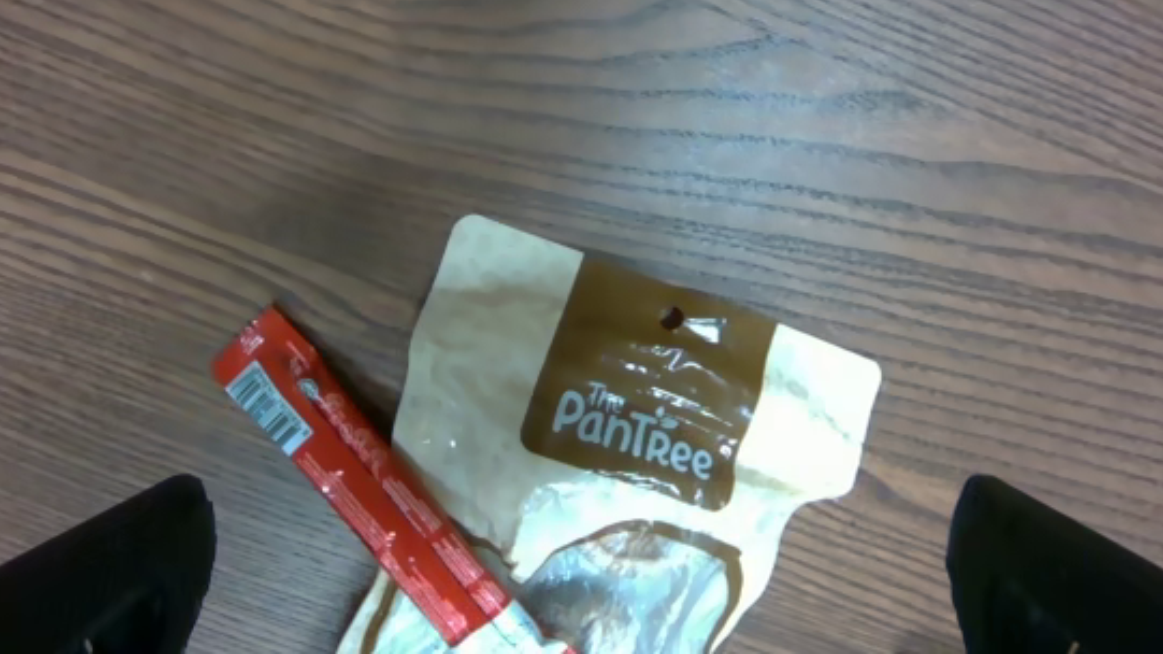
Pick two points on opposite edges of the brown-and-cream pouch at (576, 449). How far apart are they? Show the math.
Actual span ≈ 13.4 cm
Edge pixels: (404, 391), (785, 521)
Span in pixels = √((785 - 404)² + (521 - 391)²) = 403 px
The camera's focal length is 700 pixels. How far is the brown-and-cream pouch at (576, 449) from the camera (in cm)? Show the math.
Depth = focal length × actual span / span in pixels = 700 × 13.4 / 403 = 23.3 cm
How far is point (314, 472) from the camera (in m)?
0.229
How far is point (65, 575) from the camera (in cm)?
7.0
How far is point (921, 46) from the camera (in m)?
0.226
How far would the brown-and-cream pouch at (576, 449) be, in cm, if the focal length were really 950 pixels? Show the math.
Depth = focal length × actual span / span in pixels = 950 × 13.4 / 403 = 31.6 cm
